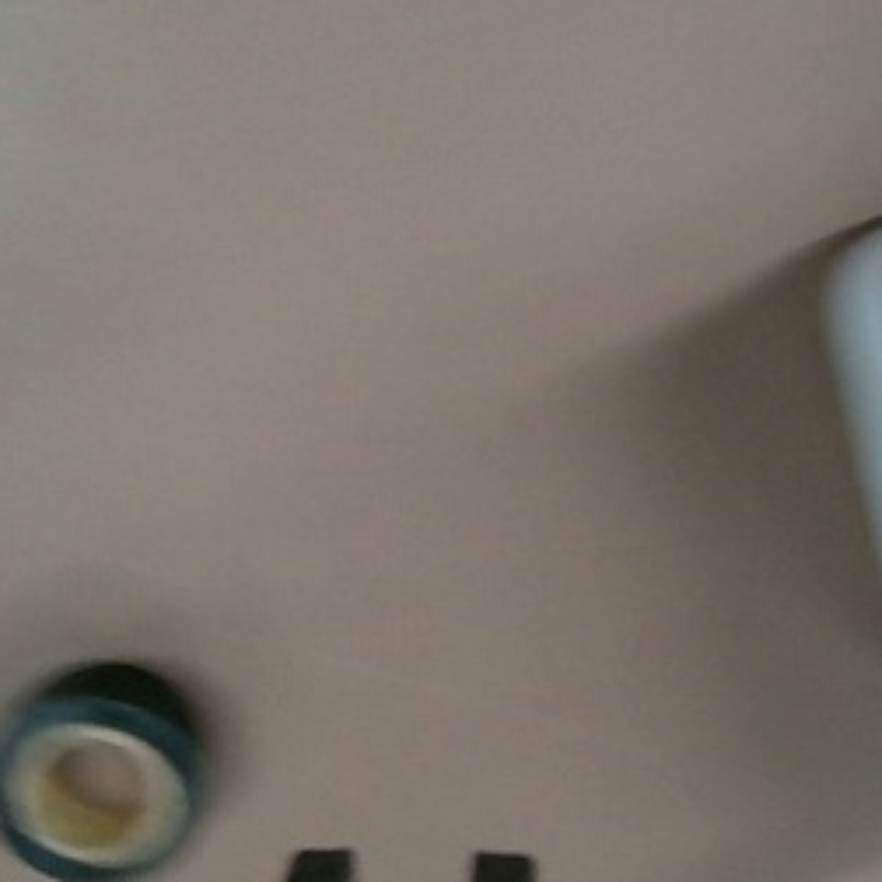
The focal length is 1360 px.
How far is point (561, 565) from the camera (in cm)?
32.3
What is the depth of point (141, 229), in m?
0.287
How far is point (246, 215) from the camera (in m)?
0.288
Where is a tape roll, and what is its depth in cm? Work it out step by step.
Position in the image: (99, 764)
Opposite edges: (96, 666), (96, 880)
Size in pixels = 880 − 666 = 214 px
Actual size ≈ 5.3 cm
Distance = focal length × actual size / size in pixels = 1360 × 5.3 / 214 = 33.7 cm
